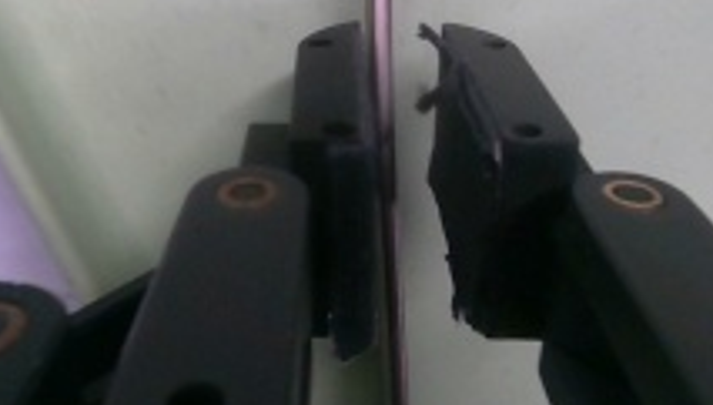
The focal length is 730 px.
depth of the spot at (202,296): 0.061 metres.
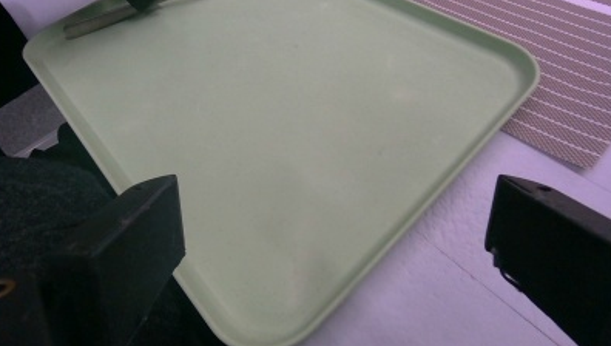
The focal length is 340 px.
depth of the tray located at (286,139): 0.232 metres.
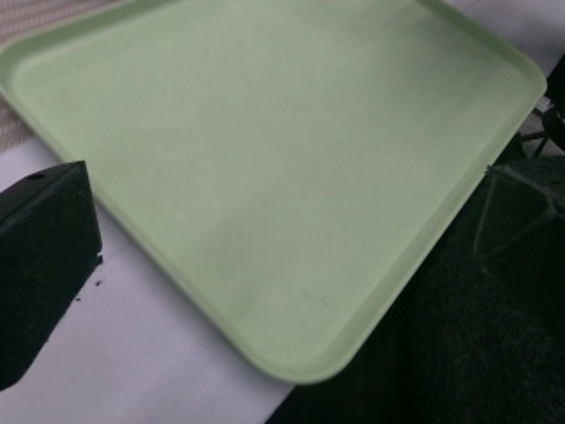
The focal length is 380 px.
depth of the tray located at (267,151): 0.245 metres.
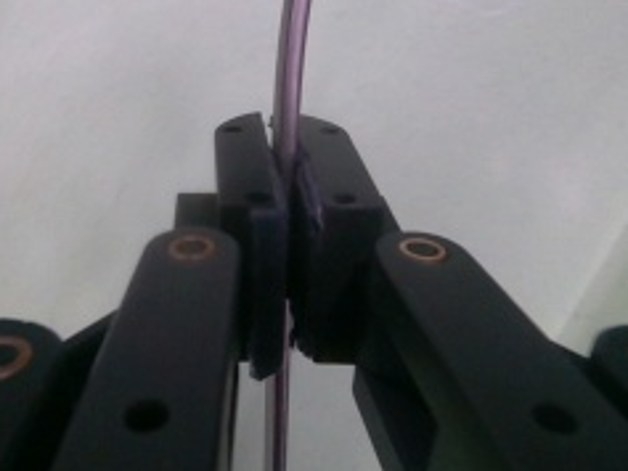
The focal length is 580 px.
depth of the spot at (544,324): 0.176 metres.
